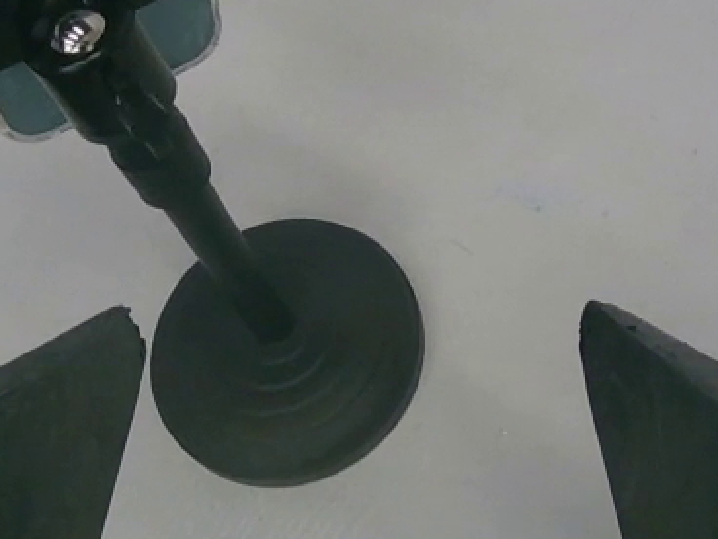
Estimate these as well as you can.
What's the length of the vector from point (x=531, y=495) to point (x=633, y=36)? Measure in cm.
Approximately 22.7 cm.
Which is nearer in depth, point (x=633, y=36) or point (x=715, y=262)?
Point (x=715, y=262).
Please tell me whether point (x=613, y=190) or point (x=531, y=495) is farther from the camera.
Point (x=613, y=190).
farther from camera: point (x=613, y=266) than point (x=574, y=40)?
No.
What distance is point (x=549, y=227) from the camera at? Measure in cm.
Approximately 32.3 cm.
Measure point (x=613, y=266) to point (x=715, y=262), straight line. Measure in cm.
Approximately 3.9 cm.
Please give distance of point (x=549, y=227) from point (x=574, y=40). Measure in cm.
Approximately 11.0 cm.
